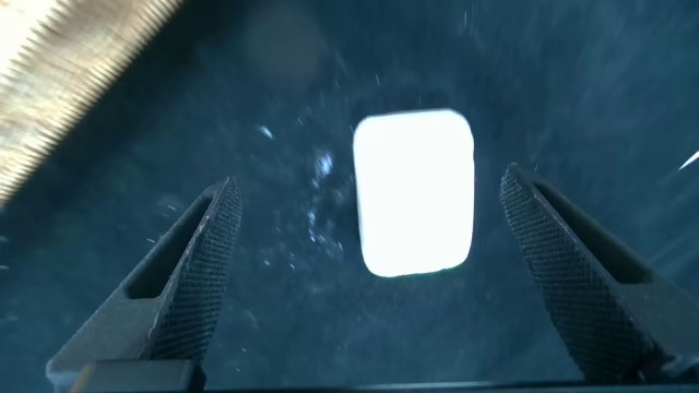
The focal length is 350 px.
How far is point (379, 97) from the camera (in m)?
0.18
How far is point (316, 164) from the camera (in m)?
0.19
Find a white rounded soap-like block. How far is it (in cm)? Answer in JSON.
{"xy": [413, 145], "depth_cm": 17.2}
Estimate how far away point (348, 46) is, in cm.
17.2
